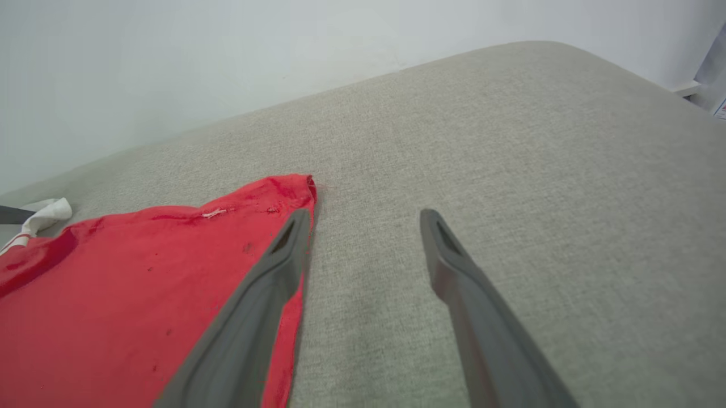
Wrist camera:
Is it the case that the spot at (502, 29) is closer to the camera than the spot at (169, 331)? No
Which is nearer to the camera, would you say: the spot at (546, 54) or the plain white wall located at (169, 67)? The spot at (546, 54)
Find the depth of the spot at (129, 381). 5.5 inches
How far is the spot at (226, 246) from where the picture was taken? 7.3 inches
Say the depth of the spot at (489, 237). 6.2 inches
how far the spot at (489, 237) from the plain white wall located at (169, 67) 22.3 inches
Please tell me the depth of the spot at (138, 300) as seen from the camera. 6.8 inches
